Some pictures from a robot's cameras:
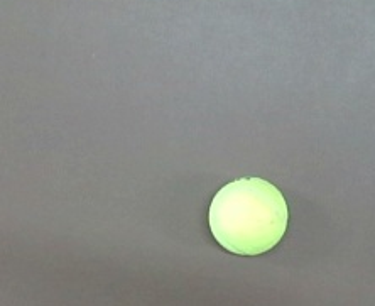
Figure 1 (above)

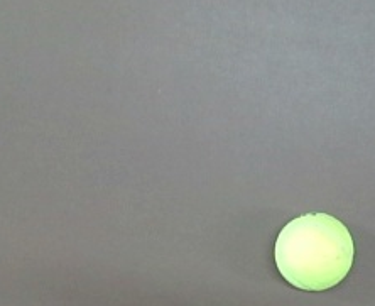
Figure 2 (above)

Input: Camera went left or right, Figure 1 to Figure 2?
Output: left
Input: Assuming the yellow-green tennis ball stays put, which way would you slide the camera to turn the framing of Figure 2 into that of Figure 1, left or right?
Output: right
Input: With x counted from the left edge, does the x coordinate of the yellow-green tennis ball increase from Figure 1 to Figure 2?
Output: yes
